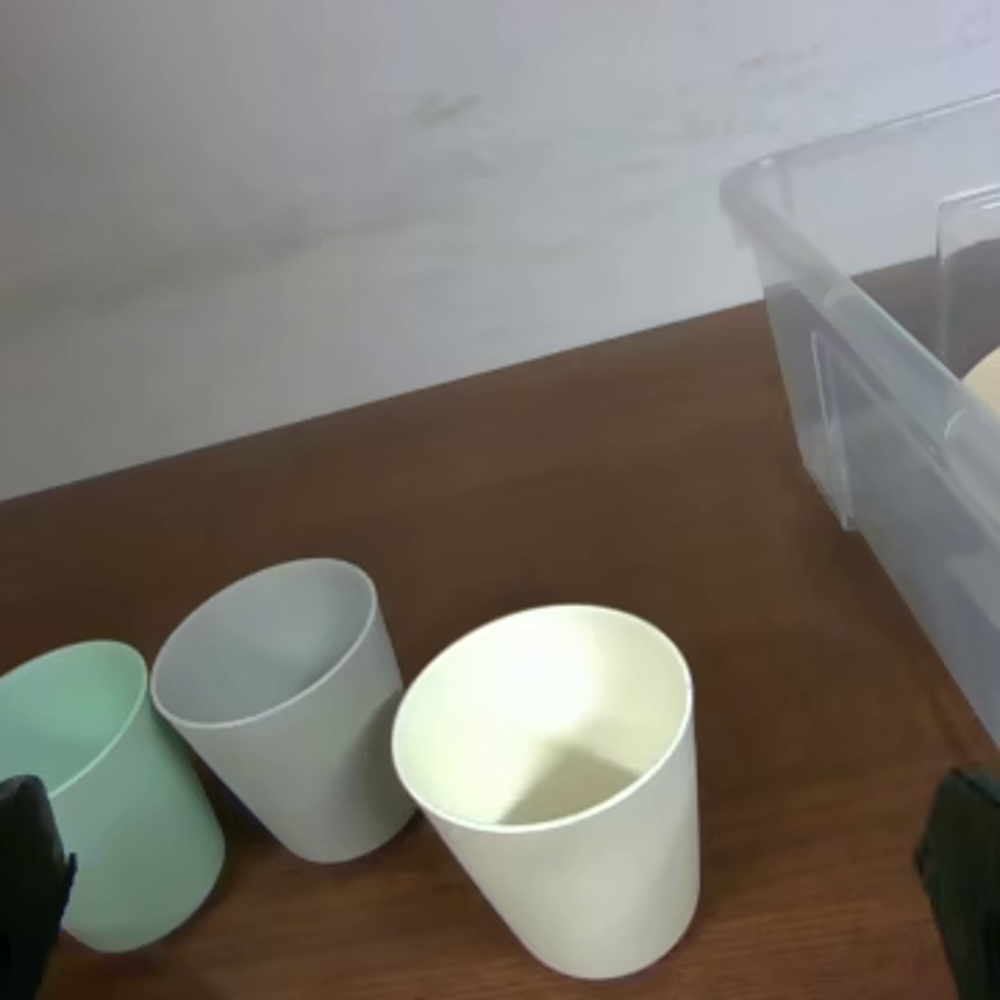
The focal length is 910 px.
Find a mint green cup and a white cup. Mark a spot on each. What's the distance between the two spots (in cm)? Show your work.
Mint green cup: pixel (59, 723), depth ≈ 32.1 cm
White cup: pixel (273, 665), depth ≈ 32.7 cm
Gap in the image plane ≈ 7.8 cm
Depth gap = 32.7 − 32.1 = 0.6 cm
Distance = √(gap in the image plane² + depth gap²) = √(7.8² + 0.6²) = 7.8 cm
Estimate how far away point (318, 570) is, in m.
0.316
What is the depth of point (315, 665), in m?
0.331
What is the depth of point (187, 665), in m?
0.298
